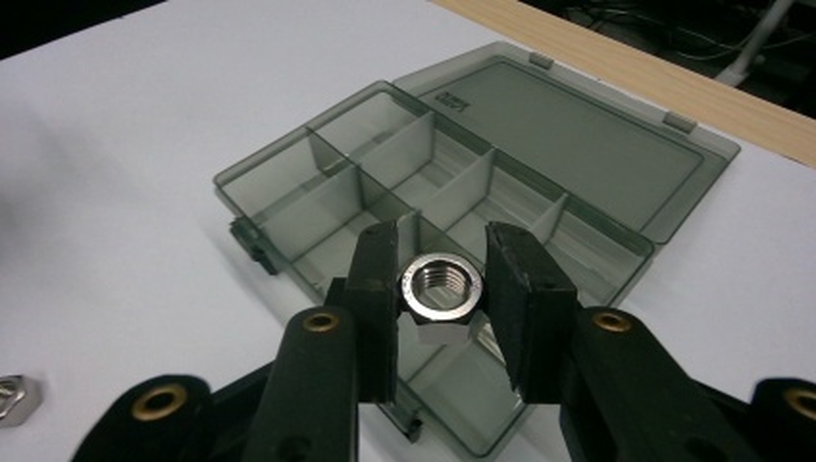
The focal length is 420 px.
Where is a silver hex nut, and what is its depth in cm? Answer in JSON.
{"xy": [439, 283], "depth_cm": 9.6}
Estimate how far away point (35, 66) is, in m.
0.382
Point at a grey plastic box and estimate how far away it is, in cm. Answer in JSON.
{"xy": [383, 151], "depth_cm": 24.7}
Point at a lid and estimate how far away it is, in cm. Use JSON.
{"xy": [624, 153], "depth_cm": 28.4}
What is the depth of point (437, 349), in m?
0.210
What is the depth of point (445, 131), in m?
0.264
